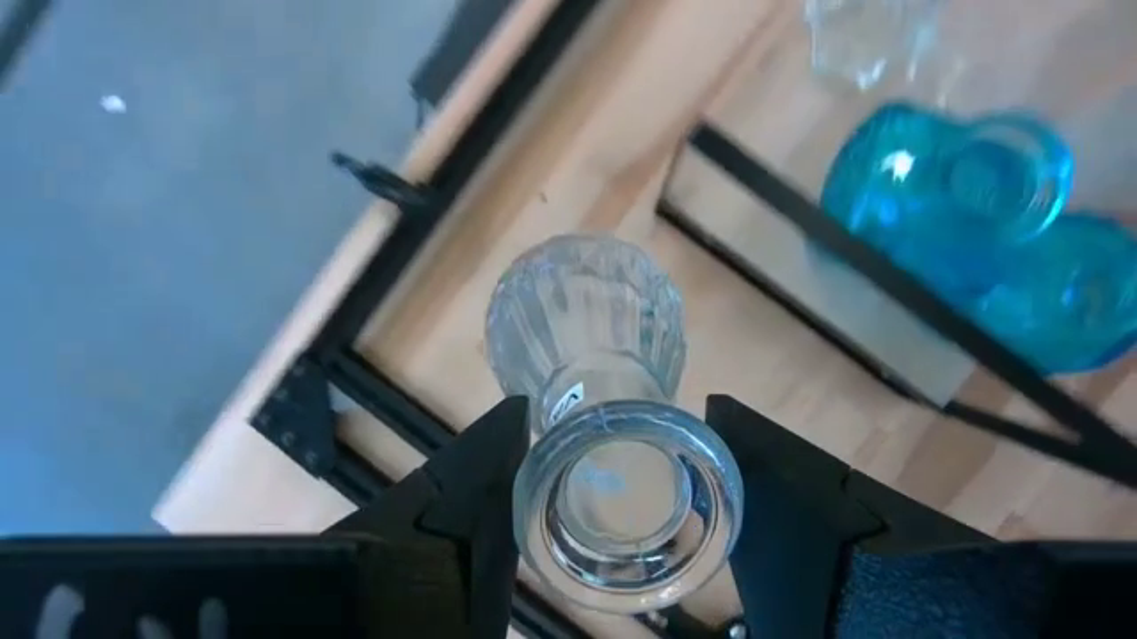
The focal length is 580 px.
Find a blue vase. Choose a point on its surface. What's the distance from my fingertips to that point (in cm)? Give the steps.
Where the fingertips would meet: at (625, 424), depth ~ 11.0 cm
Blue vase: at (946, 189), depth ~ 20.9 cm
Ahead = object depth - fingertip depth = 20.9 - 11.0 = 9.9 cm
Right of the fingertips ~ 12.7 cm
Down from the fingertips ~ -6.9 cm
Distance = sqrt(ahead**2 + right**2 + down**2) = sqrt(9.9**2 + 12.7**2 + (-6.9)**2) = 17.5 cm
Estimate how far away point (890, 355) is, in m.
0.32
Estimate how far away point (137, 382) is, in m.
1.33
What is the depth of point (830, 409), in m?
0.37
